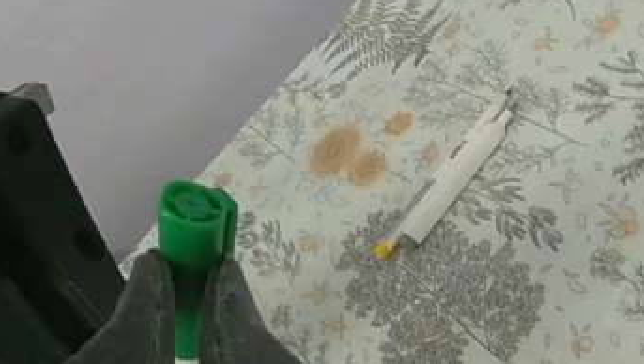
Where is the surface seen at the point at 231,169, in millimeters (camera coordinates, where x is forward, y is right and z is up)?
(690, -79, 10)

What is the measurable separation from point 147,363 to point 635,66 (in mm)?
455

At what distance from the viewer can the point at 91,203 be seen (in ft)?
2.419

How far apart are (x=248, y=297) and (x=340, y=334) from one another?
1.335ft

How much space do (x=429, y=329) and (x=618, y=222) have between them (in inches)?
4.60

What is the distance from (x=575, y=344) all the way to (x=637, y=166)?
0.339 ft

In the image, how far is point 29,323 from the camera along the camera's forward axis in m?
0.192

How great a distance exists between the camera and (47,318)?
20.4 centimetres

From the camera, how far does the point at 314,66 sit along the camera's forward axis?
2.276 feet

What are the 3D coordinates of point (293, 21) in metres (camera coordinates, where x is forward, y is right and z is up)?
(0.744, -0.028, 0.146)

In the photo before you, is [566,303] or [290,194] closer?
[566,303]

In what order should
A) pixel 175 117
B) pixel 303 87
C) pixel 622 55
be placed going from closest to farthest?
pixel 622 55
pixel 303 87
pixel 175 117

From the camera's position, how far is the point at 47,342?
0.635 feet

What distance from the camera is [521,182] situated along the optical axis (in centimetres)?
50.0

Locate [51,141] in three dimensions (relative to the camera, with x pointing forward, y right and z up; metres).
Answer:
(0.208, -0.072, 0.011)

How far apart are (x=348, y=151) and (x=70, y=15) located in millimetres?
255

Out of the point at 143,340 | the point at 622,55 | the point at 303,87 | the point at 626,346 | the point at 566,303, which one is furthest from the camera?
the point at 303,87

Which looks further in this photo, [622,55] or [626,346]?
[622,55]

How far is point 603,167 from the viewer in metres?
0.471

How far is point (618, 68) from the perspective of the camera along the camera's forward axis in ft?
1.647

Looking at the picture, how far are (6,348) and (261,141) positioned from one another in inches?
19.77

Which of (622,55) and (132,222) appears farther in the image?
(132,222)

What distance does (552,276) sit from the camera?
0.454m
